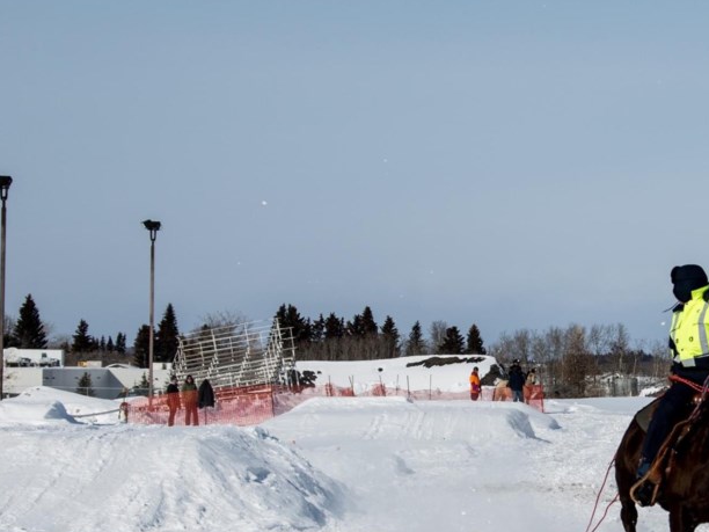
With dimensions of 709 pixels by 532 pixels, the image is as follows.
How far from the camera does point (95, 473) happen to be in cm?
1570

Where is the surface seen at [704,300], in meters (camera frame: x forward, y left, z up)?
(9.96, -2.82, -0.28)

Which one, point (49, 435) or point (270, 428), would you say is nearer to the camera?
point (49, 435)

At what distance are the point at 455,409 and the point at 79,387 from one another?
154 ft

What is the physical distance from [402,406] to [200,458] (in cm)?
1932

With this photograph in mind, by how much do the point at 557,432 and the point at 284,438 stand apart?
10438 mm

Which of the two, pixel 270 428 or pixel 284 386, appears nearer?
pixel 270 428

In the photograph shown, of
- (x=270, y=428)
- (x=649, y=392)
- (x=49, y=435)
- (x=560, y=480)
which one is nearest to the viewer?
(x=49, y=435)

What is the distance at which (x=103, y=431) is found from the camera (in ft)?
59.4

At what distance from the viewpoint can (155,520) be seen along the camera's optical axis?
14.3 metres

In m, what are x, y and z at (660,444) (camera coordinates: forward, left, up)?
(9.77, -2.42, -1.41)

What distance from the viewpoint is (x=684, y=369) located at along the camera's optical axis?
33.0 ft

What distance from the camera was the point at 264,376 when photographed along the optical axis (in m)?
52.9

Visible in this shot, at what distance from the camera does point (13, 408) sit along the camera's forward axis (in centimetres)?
3043

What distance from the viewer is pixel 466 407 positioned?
1350 inches

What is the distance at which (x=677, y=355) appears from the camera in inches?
399

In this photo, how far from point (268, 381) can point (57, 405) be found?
20184mm

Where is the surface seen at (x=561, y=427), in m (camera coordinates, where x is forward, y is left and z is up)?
(37.42, -6.27, -4.88)

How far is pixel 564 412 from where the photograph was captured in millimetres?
48044

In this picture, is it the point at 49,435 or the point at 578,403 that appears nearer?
the point at 49,435

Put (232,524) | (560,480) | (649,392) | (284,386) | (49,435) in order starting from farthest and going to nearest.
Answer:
(649,392) > (284,386) > (560,480) > (49,435) > (232,524)

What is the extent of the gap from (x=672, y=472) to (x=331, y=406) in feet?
84.6

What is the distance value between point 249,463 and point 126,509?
2.43 meters
